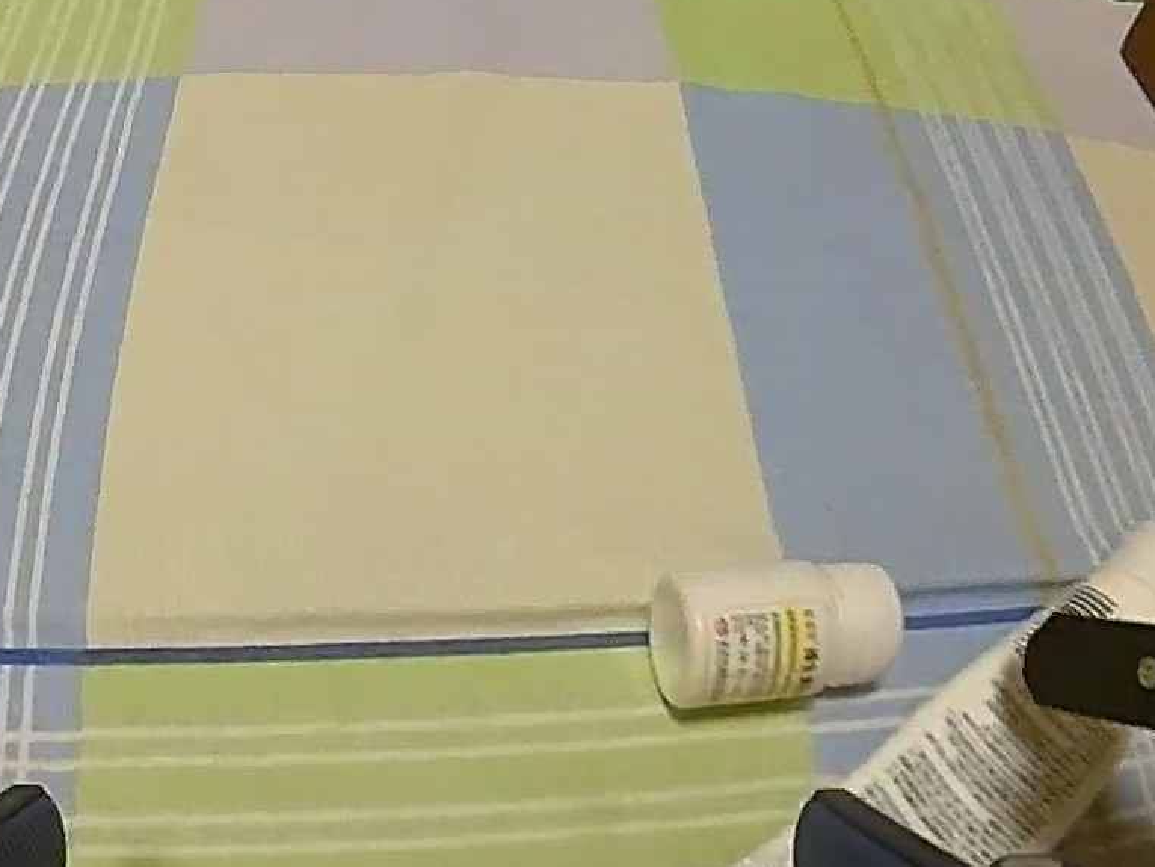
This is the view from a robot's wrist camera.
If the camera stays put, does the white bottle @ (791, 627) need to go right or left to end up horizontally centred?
Left.
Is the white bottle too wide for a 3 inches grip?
No.
